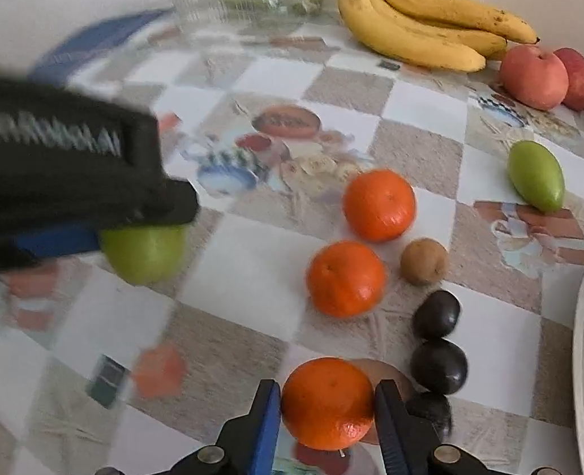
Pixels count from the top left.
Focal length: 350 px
how far away is pixel x=398, y=75 from the camera in this shot
Tell me briefly.
Close to 0.294 meters.
Pixel x=328, y=85 or pixel x=197, y=398, farther from camera? Tell me briefly.
It would be pixel x=328, y=85.
What's the depth to pixel x=206, y=102? Tell me briefly.
Somewhere near 0.283 meters.
From where this photo was taken, how far away is pixel x=268, y=6? Tell me briefly.
Looks like 0.338 meters.
Can you see whether pixel x=393, y=77 or pixel x=238, y=303 is farther from the camera? Tell me briefly.
Pixel x=393, y=77 is more distant.
Pixel x=197, y=398 and pixel x=268, y=6: distance? Tell me briefly.
Around 0.394 meters, point to point.
How far is it from pixel x=398, y=75 over to pixel x=328, y=85? Tell me briefly.
Roughly 0.071 meters in a straight line.
What is the true 3D distance from pixel x=206, y=102 to pixel x=238, y=303? Tell me briefly.
About 0.192 meters.
